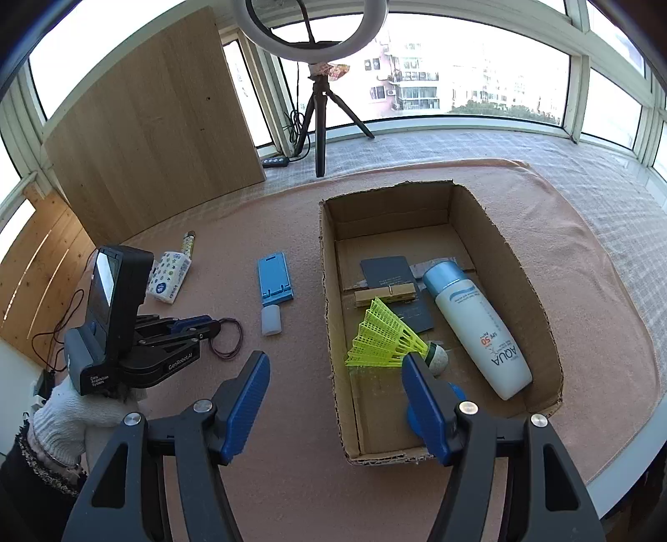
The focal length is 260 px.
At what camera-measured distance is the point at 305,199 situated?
39.6 cm

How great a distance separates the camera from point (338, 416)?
147mm

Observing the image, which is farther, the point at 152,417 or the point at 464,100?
the point at 464,100

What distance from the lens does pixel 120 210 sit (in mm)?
444

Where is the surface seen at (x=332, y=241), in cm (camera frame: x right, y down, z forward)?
(-0.3, -5.5, 28.9)

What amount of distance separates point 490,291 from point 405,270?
95 millimetres

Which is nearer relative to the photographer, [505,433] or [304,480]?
[505,433]

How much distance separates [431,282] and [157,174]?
0.555 meters

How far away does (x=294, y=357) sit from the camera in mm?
248

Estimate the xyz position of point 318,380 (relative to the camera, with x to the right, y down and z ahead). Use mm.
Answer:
(-15, 84, 230)

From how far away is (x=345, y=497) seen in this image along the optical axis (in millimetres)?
162

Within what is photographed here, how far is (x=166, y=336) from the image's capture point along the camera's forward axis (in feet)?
0.655

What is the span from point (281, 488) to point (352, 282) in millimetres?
220

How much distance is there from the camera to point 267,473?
0.602ft

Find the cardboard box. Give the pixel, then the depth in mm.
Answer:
(327,292), 210 mm

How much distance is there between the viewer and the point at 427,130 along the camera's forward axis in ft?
1.649

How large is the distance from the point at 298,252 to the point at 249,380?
25.4 centimetres

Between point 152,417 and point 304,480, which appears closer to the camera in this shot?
point 304,480
